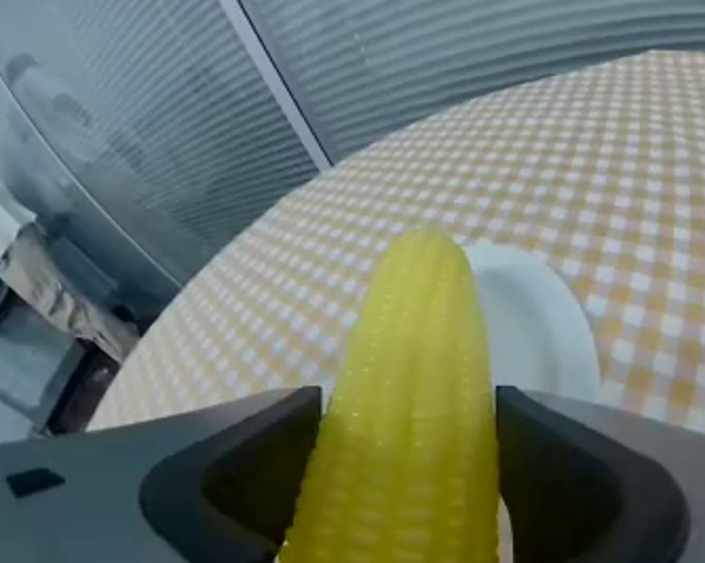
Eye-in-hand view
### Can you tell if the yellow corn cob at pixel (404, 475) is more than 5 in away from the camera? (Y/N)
N.

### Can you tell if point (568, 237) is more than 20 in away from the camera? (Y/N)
N.

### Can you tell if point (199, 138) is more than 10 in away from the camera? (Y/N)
Y.

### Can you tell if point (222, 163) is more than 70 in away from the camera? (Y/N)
N.

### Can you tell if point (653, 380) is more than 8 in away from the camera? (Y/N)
N.

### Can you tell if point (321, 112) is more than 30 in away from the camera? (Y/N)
N.

